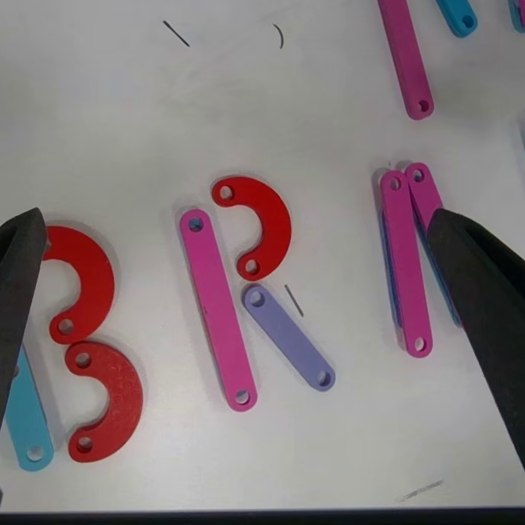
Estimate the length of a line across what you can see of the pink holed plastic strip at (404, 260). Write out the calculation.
Real size ≈ 13.1 cm
Opposite edges: (391, 171), (419, 357)
Apparent size = √((419 - 391)² + (357 - 171)²) = 188 px
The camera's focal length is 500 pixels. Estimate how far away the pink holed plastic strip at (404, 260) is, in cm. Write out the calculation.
Distance from the camera = focal length · real size / apparent size = 500 · 13.1 / 188 = 34.8 cm
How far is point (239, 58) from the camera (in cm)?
32.9
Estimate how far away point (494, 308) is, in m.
0.094
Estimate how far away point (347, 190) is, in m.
0.343
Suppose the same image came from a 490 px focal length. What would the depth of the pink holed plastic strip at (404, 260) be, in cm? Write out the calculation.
Distance from the camera = focal length · real size / apparent size = 490 · 13.1 / 188 = 34.1 cm
